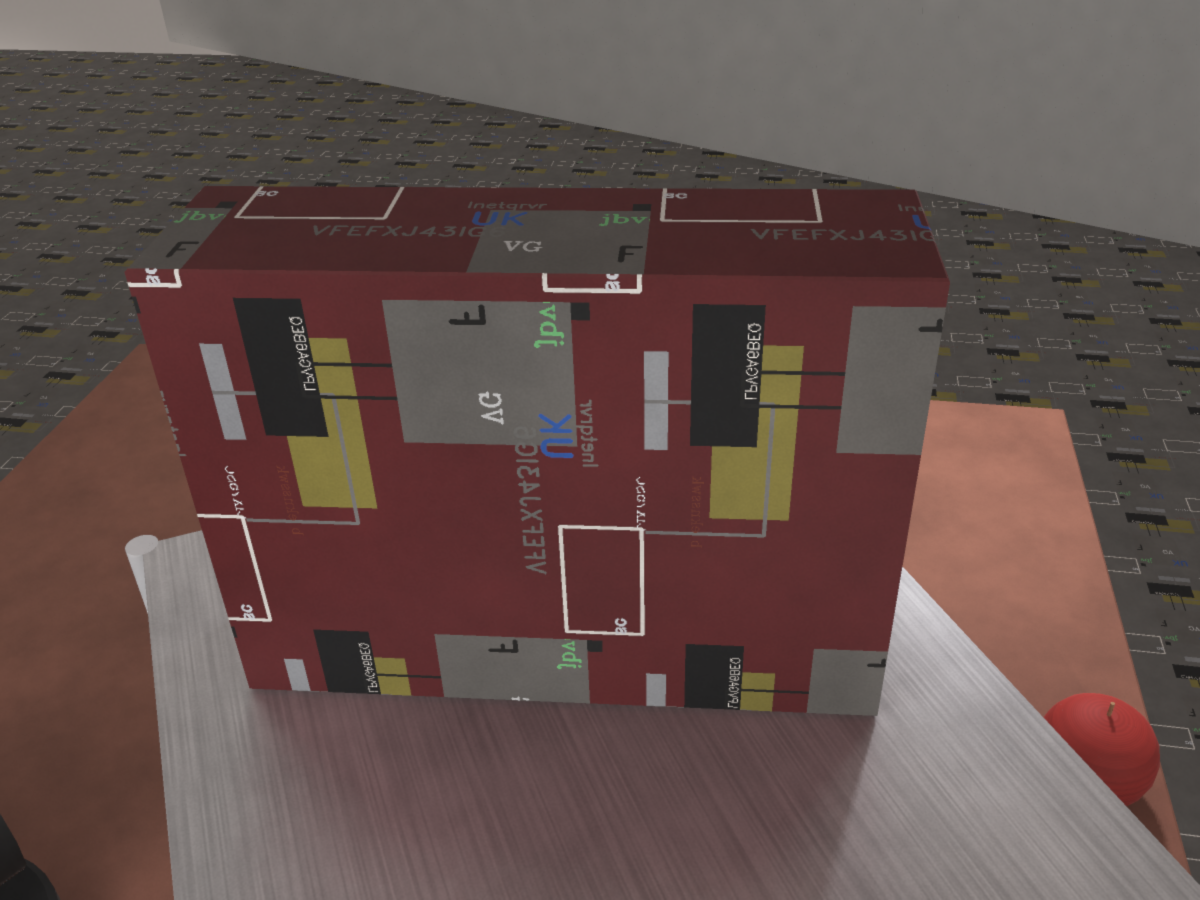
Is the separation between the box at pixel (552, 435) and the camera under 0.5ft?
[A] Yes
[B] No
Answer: B
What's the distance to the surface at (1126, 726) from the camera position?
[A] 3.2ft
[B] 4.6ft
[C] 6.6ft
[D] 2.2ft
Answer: D
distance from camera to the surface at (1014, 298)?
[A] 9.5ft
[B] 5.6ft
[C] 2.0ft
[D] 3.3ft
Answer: A
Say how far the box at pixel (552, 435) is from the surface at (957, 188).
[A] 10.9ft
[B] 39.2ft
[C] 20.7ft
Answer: A
